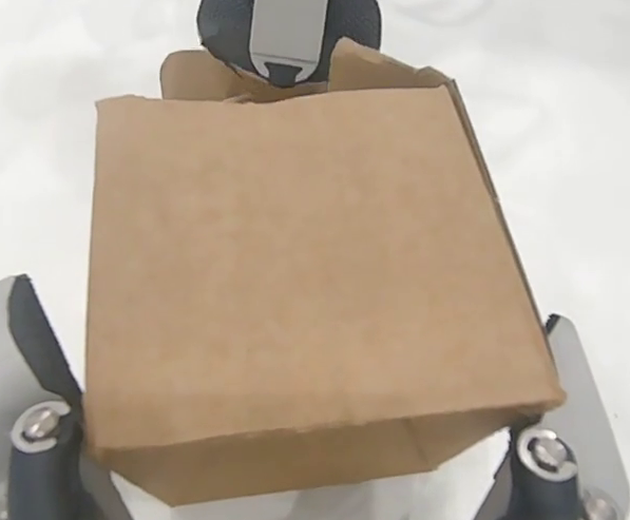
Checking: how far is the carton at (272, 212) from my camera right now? about 97 millimetres
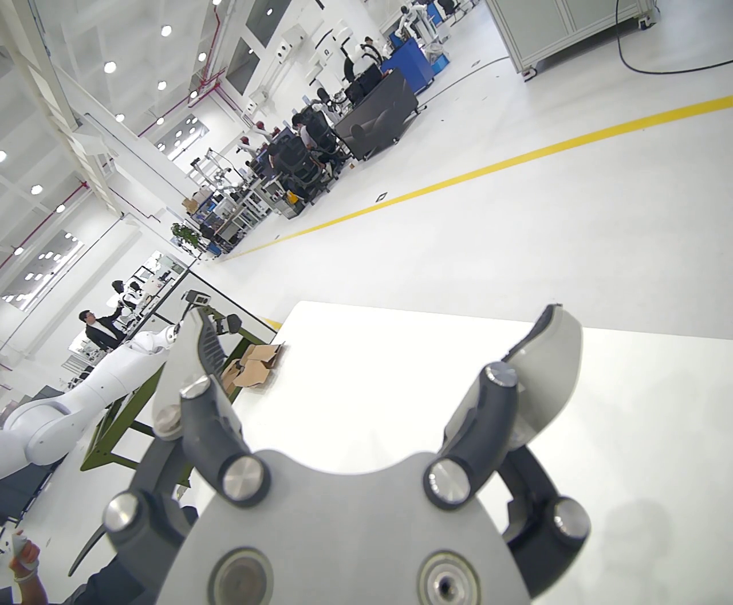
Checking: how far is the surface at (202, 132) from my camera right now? about 6550 millimetres
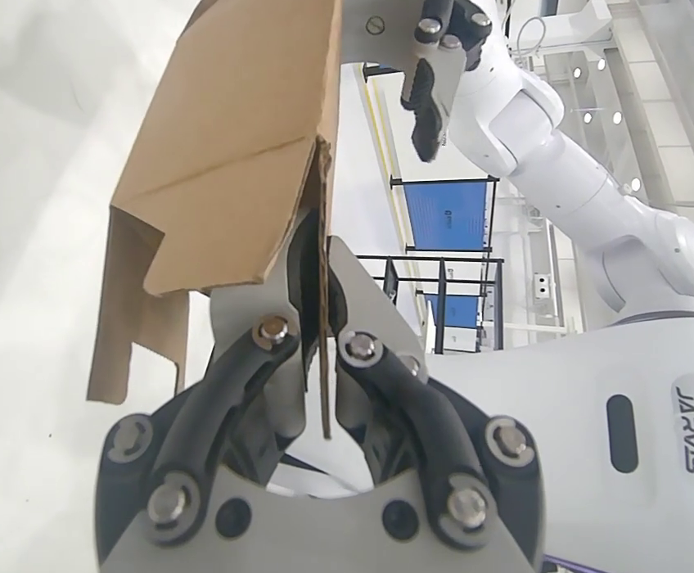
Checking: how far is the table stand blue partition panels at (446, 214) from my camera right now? about 4061 millimetres
